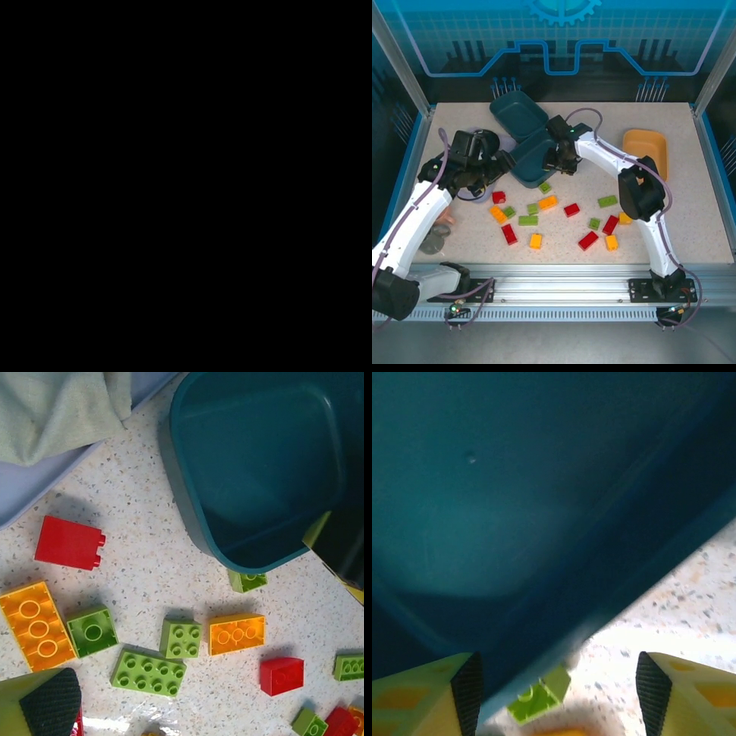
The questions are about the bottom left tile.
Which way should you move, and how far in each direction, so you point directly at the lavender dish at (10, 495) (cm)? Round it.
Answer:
16 centimetres to the left, then 2 centimetres up
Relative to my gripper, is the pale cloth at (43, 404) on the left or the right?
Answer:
left
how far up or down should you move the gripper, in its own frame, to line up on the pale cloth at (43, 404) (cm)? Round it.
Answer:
7 centimetres up
